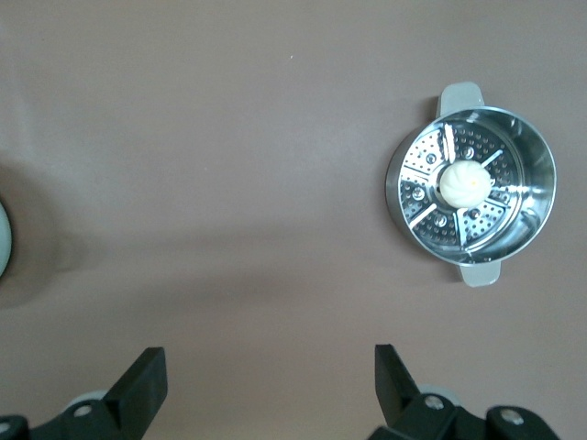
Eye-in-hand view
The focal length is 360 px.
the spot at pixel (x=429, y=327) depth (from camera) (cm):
62.4
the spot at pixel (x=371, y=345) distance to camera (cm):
62.7
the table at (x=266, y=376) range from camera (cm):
63.3
